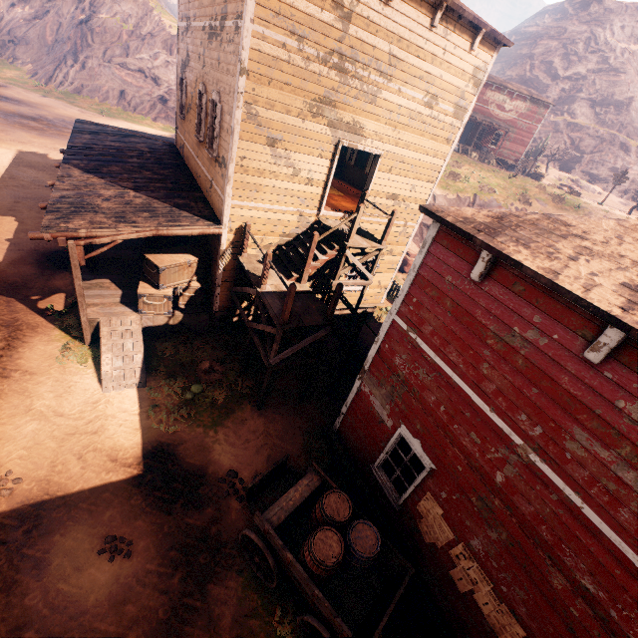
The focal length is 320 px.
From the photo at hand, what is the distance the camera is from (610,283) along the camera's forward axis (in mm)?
3738

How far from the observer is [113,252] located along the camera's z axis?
12.8m

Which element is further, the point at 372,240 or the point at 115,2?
the point at 115,2

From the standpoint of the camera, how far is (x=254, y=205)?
32.1ft

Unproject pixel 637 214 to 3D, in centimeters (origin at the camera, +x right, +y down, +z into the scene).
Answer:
(3501, -1145, 3506)

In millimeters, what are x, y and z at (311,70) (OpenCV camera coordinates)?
(-194, -6439, 8258)

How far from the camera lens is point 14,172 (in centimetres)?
1831

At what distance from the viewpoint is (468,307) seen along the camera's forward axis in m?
5.09

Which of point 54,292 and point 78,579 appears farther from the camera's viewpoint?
point 54,292

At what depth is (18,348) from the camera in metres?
9.30

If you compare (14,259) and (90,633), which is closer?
(90,633)

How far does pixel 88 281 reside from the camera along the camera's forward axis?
11023 mm

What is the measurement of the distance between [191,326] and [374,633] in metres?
9.66

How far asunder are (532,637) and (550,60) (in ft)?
271

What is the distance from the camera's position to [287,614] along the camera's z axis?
20.4 feet

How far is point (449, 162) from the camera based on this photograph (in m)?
31.4

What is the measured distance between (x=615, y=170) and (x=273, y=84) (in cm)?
5671

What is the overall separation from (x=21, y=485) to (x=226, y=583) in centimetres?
477

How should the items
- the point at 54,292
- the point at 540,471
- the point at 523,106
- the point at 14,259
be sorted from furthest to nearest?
the point at 523,106
the point at 14,259
the point at 54,292
the point at 540,471

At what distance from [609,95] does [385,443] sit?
75.1 m

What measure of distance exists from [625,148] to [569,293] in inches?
2403

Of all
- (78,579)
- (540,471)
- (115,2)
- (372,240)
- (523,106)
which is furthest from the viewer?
(115,2)

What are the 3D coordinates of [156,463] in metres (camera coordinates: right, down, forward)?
(-3.99, 3.52, 7.80)
